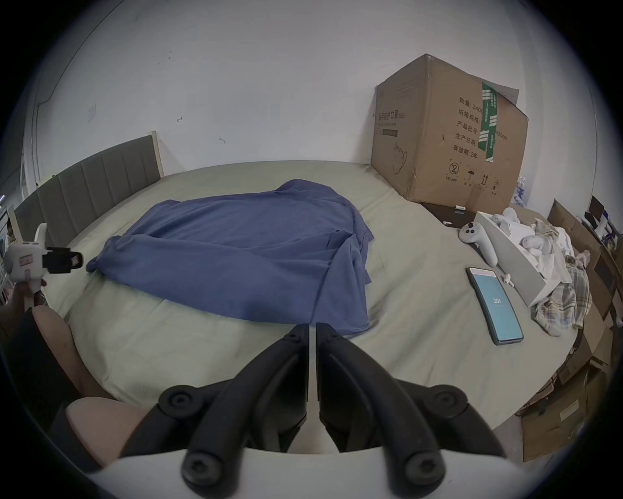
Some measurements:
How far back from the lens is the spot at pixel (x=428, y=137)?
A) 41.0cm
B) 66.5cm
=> A
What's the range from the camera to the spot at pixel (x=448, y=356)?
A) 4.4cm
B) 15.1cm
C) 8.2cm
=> B
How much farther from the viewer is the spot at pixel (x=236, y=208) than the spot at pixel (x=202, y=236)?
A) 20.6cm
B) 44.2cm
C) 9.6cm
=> C
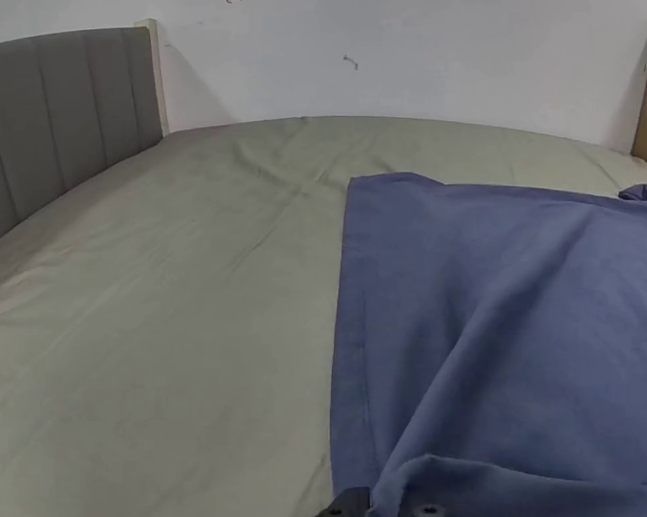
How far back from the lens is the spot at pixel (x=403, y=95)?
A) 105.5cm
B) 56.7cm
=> A
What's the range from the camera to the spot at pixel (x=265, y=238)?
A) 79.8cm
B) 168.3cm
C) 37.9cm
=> C
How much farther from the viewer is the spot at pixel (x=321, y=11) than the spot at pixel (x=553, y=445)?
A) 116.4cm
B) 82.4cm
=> B
